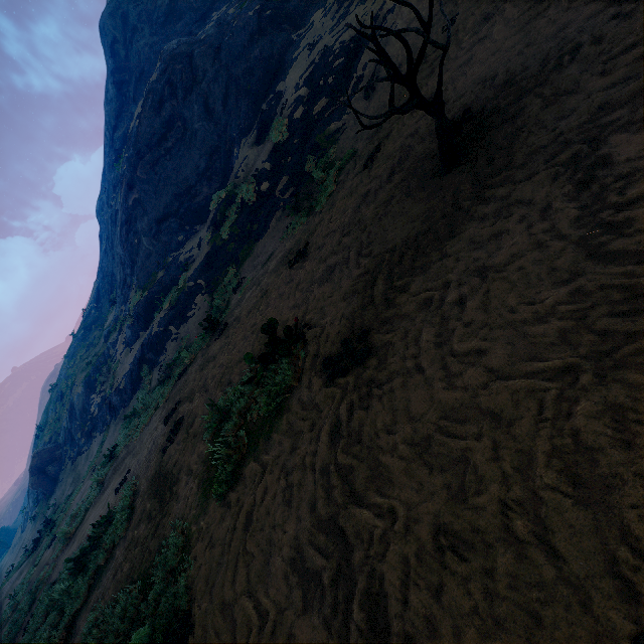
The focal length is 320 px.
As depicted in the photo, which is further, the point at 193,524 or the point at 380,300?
the point at 193,524

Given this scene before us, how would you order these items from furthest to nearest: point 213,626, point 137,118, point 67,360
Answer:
point 67,360, point 137,118, point 213,626

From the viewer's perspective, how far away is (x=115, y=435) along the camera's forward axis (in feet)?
58.3

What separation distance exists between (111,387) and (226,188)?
1481 centimetres

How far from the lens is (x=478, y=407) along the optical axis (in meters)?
2.11

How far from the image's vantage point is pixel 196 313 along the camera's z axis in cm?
1501

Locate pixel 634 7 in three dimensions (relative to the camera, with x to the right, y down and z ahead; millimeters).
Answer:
(2964, -2983, 3055)

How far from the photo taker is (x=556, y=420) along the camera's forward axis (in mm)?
1708

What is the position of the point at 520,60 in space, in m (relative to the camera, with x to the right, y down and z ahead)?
(2.66, -3.49, 4.31)

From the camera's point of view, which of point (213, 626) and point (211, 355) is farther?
point (211, 355)

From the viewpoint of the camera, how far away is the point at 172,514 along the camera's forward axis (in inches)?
204

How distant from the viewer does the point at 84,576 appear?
6988mm

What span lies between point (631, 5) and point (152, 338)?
62.2 feet

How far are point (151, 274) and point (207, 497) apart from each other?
19327mm

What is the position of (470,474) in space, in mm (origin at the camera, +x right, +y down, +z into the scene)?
(877, 901, 1903)

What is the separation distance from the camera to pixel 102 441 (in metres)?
20.8

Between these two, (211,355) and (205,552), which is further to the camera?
(211,355)

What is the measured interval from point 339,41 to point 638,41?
479 inches

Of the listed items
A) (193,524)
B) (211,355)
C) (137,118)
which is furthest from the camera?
(137,118)

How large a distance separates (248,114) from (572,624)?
20.3m

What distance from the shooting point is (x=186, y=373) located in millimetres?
11469

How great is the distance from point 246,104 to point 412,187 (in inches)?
640

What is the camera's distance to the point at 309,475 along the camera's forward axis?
10.00 feet
